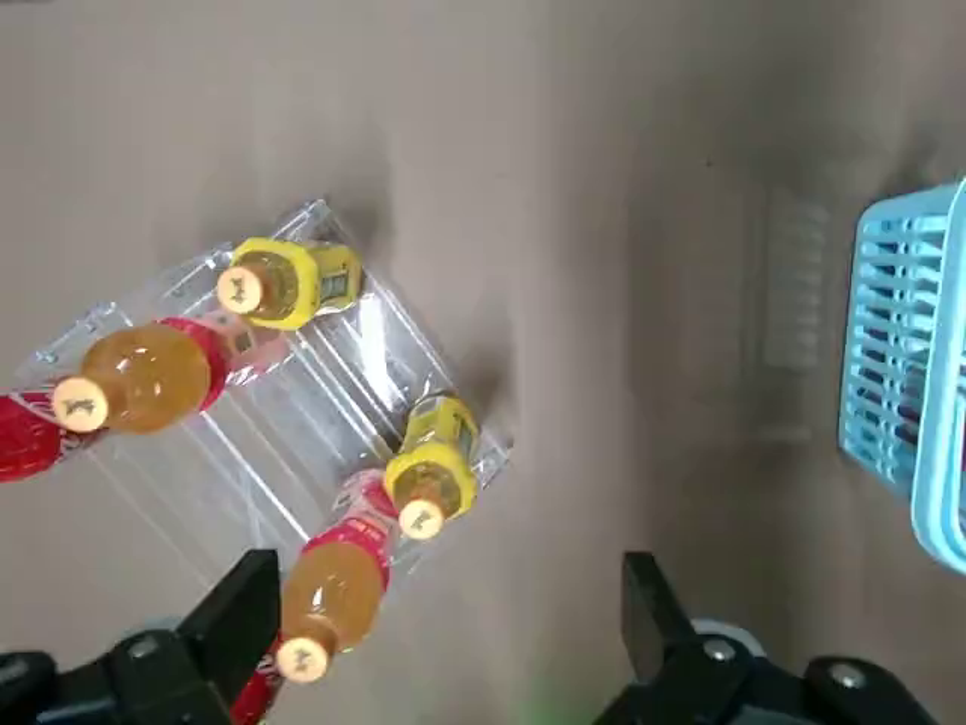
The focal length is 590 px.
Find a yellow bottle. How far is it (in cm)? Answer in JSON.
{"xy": [276, 283], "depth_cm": 37.5}
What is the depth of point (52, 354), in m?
0.412
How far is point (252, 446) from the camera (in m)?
0.605
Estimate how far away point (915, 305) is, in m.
0.474
